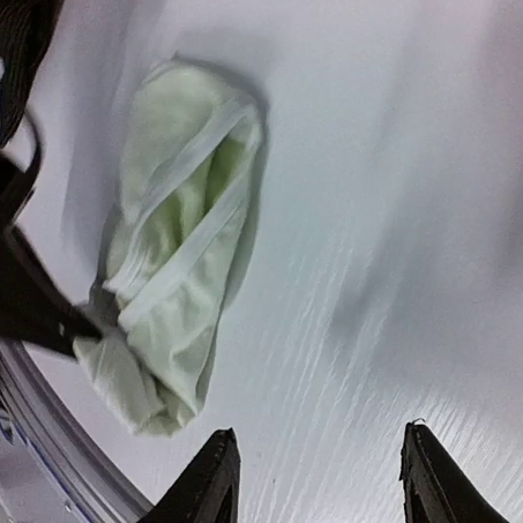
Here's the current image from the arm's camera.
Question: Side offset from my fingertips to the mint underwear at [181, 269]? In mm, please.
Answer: 52 mm to the left

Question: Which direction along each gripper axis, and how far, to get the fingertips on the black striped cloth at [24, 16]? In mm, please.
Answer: 239 mm to the left; 158 mm up; 225 mm forward

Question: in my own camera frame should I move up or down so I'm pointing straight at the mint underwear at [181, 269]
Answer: up

